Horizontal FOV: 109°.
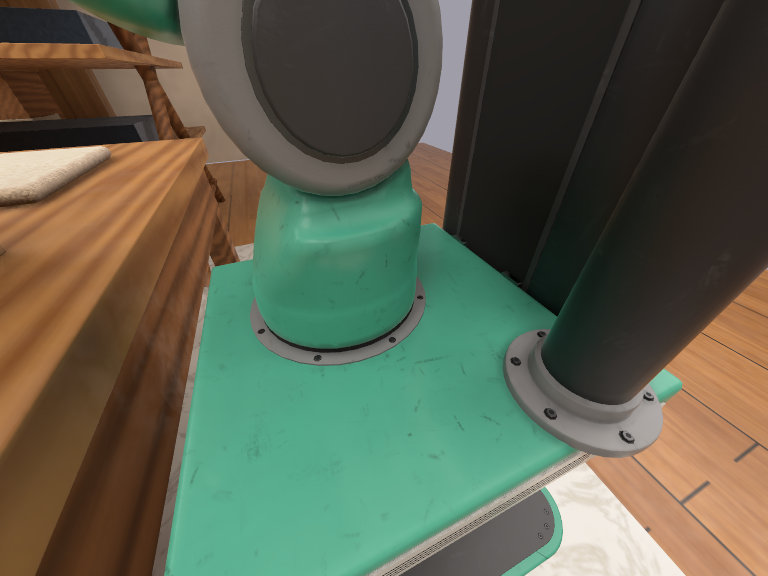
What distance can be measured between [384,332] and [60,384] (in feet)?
0.690

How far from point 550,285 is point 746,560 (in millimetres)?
1025

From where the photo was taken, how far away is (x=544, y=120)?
209 mm

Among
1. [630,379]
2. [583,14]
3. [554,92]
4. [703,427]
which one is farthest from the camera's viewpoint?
[703,427]

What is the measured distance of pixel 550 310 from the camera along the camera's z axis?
25.0 cm

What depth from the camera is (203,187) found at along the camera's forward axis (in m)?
0.754

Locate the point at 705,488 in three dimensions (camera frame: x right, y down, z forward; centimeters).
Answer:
(87.9, 54.8, 74.6)

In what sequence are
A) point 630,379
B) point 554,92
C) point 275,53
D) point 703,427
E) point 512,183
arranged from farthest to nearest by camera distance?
point 703,427, point 512,183, point 554,92, point 630,379, point 275,53

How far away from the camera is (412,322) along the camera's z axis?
0.230m

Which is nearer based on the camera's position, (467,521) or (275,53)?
(275,53)

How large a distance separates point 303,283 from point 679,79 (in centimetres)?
23.1

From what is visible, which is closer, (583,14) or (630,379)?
(630,379)

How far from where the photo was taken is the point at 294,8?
10.0 cm

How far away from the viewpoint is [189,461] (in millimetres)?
150

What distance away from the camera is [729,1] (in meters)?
0.080

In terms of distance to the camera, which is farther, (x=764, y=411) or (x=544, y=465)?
(x=764, y=411)

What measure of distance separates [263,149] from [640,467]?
3.896 feet

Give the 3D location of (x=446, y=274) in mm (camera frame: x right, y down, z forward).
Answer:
(66, -14, 286)

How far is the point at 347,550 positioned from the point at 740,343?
1.818 m

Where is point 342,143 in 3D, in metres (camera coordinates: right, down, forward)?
(-0.020, -0.070, 0.133)

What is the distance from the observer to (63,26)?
111.2 centimetres

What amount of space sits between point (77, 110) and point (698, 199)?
13.949ft

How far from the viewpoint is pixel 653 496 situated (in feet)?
2.406
